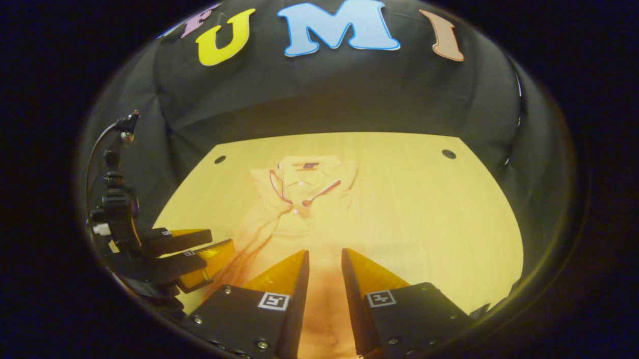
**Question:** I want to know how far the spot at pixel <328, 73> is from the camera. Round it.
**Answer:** 16 in

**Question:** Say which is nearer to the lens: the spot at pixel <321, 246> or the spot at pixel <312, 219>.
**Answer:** The spot at pixel <321, 246>

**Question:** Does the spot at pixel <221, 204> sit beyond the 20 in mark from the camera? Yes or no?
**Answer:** No

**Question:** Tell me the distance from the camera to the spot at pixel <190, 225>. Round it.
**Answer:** 12 in

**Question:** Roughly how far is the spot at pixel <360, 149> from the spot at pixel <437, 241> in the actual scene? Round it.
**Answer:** 15 in

